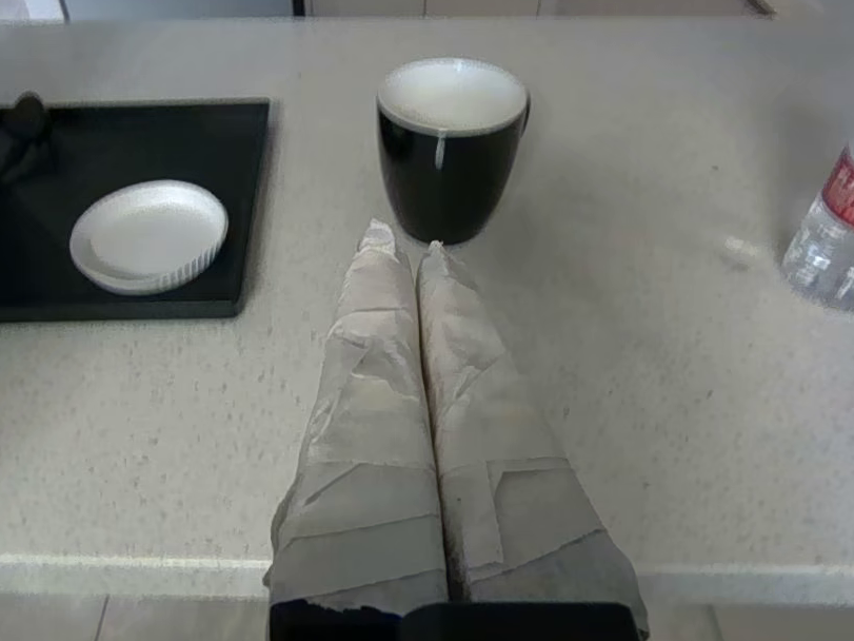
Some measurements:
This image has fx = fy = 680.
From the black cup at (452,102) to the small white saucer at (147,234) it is 207 millimeters.
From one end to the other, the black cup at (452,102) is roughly 112 millimeters.
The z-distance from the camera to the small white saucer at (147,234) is 430 millimeters.
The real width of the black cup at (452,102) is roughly 76 millimeters.
